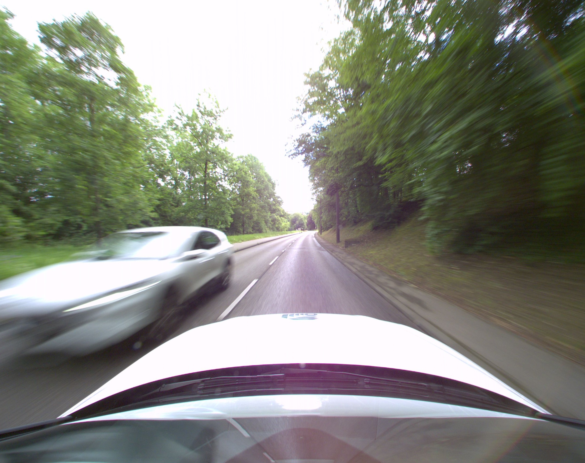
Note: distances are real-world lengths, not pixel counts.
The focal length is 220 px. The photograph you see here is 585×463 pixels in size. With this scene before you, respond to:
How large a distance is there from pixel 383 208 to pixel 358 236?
2779mm

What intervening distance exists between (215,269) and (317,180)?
431 inches

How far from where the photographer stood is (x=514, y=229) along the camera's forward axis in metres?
5.36

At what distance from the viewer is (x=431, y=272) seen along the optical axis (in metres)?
5.90

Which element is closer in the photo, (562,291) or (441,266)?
(562,291)

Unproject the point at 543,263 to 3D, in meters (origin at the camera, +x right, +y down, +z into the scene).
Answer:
(4.70, 0.62, 4.18)

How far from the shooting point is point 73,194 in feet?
37.9

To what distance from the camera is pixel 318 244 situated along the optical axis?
23592 millimetres

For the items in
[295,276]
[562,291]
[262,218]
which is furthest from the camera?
[262,218]

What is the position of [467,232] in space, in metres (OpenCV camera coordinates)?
(4.98, 0.07, 6.37)

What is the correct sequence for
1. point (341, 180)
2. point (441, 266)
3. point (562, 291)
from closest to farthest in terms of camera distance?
point (562, 291) → point (441, 266) → point (341, 180)

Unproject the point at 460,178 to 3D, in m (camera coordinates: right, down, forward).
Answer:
(3.46, -1.08, 4.63)

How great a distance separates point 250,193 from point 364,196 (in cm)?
3069

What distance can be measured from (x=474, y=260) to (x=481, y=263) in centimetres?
29

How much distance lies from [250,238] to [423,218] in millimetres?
28785

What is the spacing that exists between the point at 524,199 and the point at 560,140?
4.05 m

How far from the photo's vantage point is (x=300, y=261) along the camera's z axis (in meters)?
10.9

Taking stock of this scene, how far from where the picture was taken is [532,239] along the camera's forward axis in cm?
480

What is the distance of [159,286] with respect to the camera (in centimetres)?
339

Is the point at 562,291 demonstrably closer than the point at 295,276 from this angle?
Yes

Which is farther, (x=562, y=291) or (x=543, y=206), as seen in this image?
(x=543, y=206)

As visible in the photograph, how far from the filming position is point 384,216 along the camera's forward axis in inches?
521

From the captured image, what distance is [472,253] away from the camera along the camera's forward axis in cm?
583
